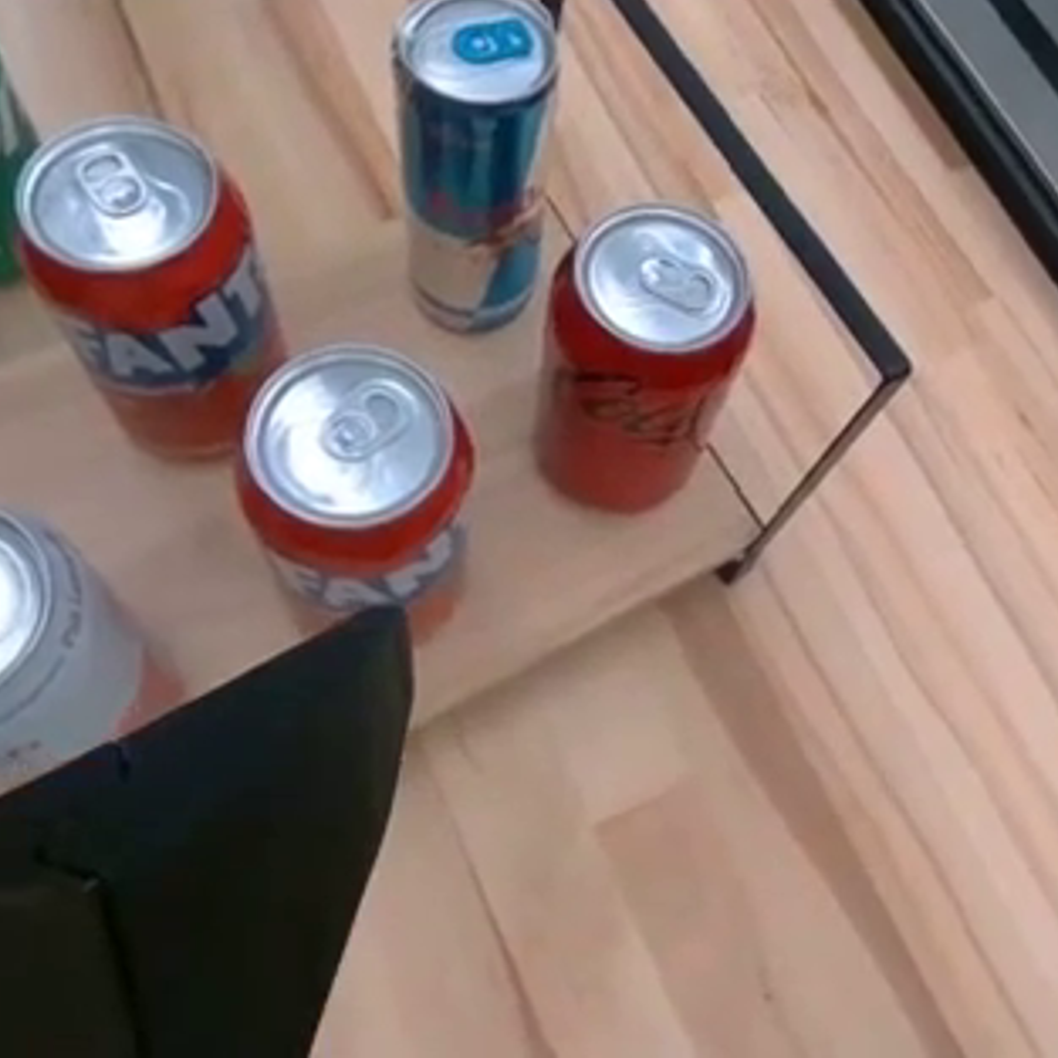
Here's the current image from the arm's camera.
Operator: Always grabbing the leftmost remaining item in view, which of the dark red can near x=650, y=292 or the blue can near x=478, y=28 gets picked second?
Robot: the dark red can
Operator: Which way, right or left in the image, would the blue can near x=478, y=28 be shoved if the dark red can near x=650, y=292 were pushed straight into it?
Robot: left
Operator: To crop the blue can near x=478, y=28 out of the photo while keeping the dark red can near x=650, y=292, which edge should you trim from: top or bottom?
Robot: top
